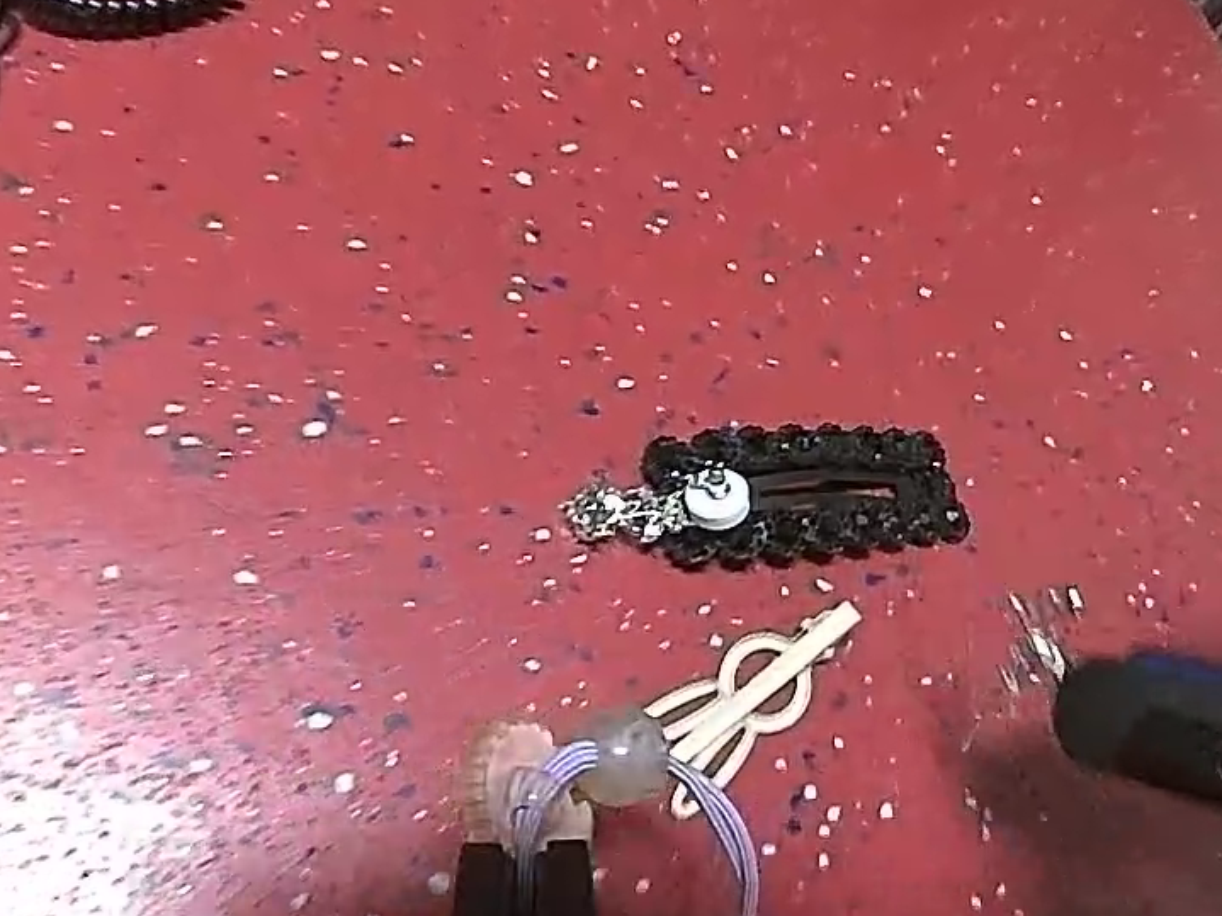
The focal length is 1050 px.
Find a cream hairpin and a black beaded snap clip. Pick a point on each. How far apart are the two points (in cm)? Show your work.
Cream hairpin: pixel (748, 697), depth ≈ 20.1 cm
Black beaded snap clip: pixel (799, 493), depth ≈ 21.7 cm
Difference across the image ≈ 4.4 cm
Depth difference = 21.7 - 20.1 = 1.6 cm
Straight-line distance = sqrt(difference across the image^2 + depth difference^2) = sqrt(4.4^2 + 1.6^2) = 4.7 cm
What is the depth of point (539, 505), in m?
0.21
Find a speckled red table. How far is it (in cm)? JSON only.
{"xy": [349, 153], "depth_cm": 22.4}
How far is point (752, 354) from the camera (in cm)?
23.4
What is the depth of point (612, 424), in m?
0.22
